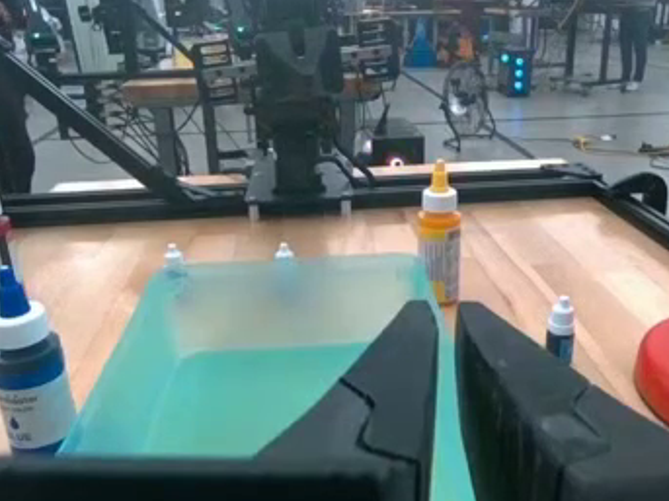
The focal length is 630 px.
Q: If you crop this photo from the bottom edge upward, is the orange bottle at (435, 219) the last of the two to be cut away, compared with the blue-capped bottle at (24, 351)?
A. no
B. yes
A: B
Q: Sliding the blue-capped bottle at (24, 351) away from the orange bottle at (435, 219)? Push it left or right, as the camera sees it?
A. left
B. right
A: A
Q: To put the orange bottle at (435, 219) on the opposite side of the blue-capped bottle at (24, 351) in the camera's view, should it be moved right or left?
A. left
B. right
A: A
